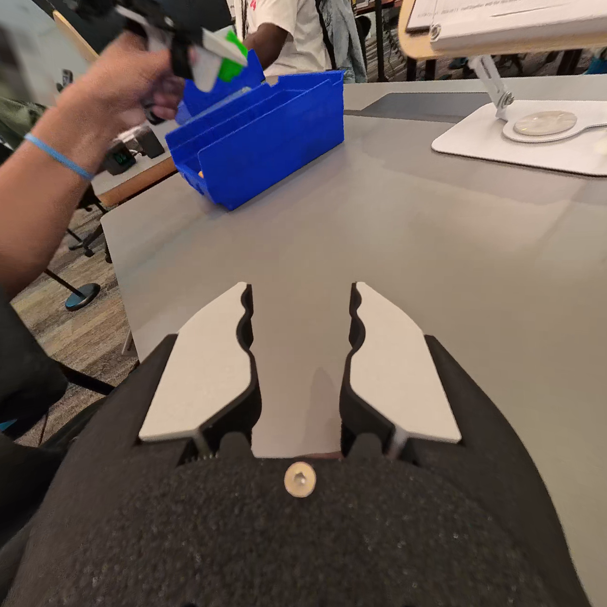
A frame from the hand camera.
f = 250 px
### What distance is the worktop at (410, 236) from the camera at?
~285 mm

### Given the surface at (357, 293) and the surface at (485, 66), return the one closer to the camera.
the surface at (357, 293)

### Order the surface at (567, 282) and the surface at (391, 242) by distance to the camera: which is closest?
the surface at (567, 282)

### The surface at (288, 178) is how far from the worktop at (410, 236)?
~277 mm

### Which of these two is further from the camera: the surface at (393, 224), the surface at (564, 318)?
the surface at (393, 224)

